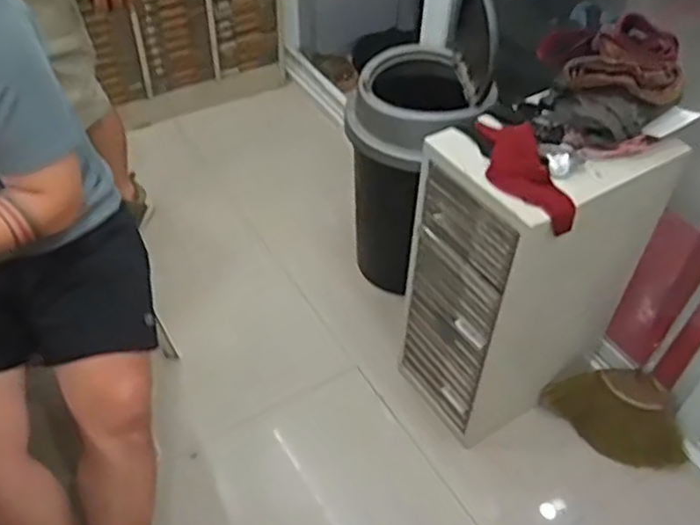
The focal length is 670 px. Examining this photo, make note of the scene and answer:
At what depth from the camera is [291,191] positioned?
2.289 m

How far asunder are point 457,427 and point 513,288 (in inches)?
14.21

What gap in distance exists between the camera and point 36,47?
984mm

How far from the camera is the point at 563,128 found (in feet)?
4.046

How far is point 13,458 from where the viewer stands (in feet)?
3.566

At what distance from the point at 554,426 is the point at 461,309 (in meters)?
0.484

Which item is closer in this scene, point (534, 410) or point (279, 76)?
point (534, 410)

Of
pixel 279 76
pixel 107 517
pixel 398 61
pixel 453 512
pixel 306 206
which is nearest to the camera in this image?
pixel 107 517

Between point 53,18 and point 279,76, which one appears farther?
point 279,76

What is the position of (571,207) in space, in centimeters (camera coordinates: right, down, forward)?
(36.4, -8.9, 110.6)

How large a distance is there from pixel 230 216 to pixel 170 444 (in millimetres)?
764

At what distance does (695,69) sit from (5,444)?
5.620ft

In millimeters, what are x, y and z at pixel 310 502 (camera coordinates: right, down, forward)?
(-96, 587, 1613)

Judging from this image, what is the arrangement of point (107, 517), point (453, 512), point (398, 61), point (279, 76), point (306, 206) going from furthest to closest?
point (279, 76) > point (306, 206) > point (398, 61) > point (453, 512) > point (107, 517)

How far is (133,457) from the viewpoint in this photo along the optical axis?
110.6 cm

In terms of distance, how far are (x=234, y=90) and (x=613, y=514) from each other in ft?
6.550

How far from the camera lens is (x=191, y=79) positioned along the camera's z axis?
2.506 m

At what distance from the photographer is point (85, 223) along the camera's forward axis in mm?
1236

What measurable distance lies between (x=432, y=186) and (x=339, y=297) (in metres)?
0.651

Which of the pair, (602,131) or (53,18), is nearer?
(602,131)

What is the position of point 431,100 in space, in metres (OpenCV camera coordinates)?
(0.192, -0.381, 1.594)

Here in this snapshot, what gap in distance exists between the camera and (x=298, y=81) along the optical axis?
2731 millimetres

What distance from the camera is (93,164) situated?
1.246m
